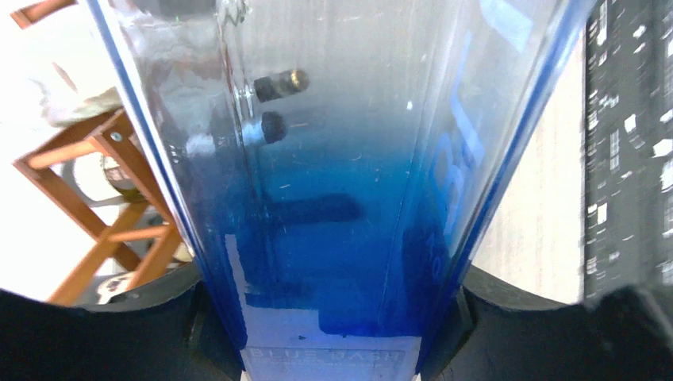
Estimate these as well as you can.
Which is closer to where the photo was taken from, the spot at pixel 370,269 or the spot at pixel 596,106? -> The spot at pixel 370,269.
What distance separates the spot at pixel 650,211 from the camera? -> 0.315 m.
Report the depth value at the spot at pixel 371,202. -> 0.062 m.
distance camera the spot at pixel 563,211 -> 0.344 m.
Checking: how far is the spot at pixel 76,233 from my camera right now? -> 0.584 m.
